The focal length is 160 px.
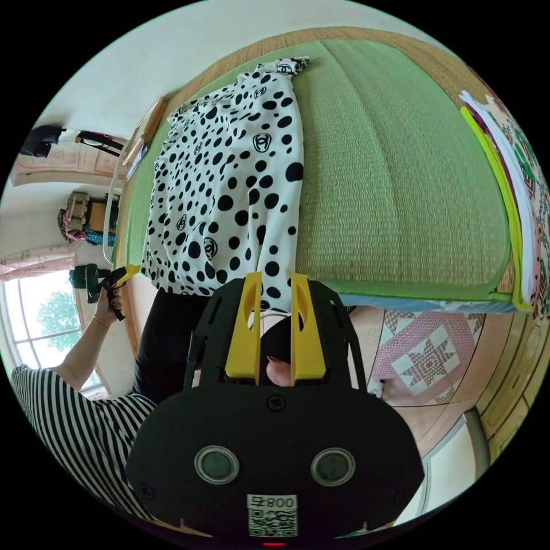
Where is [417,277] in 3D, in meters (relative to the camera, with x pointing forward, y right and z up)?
(0.140, 0.161, 0.003)

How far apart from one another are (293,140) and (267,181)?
3.04 inches

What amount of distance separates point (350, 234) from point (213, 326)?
0.562 ft

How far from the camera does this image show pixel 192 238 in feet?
0.868

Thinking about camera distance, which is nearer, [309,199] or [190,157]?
[309,199]

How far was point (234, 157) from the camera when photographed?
0.223 meters

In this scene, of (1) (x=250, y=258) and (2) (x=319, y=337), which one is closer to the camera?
(2) (x=319, y=337)

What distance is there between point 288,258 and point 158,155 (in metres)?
0.690

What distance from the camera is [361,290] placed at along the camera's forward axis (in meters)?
0.171

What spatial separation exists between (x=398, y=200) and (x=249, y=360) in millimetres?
215

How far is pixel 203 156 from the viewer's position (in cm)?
27.2

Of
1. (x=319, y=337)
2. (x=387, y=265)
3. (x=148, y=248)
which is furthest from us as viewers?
(x=148, y=248)

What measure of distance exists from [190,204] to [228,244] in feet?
0.533

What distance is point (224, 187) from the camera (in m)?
0.227

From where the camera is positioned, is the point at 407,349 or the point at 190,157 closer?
the point at 190,157

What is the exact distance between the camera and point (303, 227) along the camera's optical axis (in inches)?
7.77

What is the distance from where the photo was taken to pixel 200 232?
254mm

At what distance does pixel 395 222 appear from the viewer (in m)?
0.145

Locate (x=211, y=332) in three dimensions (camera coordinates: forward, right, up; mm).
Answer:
(73, -32, -26)

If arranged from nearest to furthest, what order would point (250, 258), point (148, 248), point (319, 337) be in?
point (319, 337)
point (250, 258)
point (148, 248)

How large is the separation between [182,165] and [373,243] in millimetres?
470

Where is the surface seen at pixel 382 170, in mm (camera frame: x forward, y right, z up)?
(144, 131, 134)

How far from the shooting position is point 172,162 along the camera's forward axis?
0.341 meters
